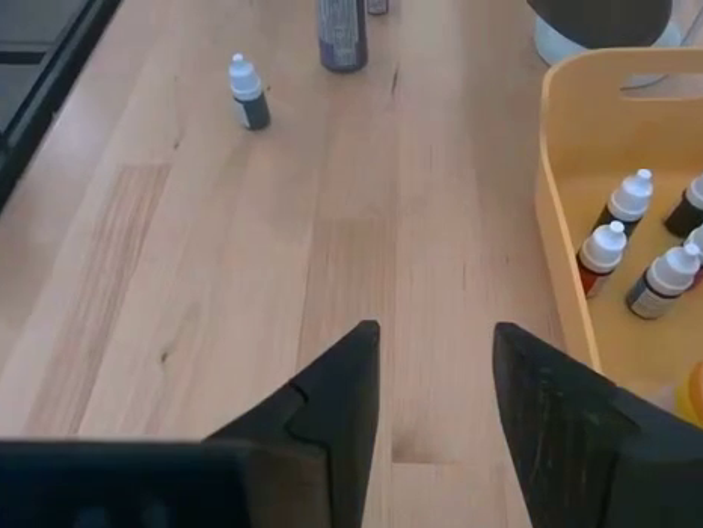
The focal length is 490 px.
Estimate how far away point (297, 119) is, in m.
0.321
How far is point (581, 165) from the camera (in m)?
0.277
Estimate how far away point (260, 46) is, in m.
0.366
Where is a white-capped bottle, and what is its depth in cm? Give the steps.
Location: (602, 248)
Endpoints: (582, 244), (615, 268)
Apparent size = √((615 - 582)² + (268 - 244)²) = 41 px
True size ≈ 1.8 cm
Distance from the camera = focal length · true size / apparent size = 490 · 1.8 / 41 = 21.5 cm
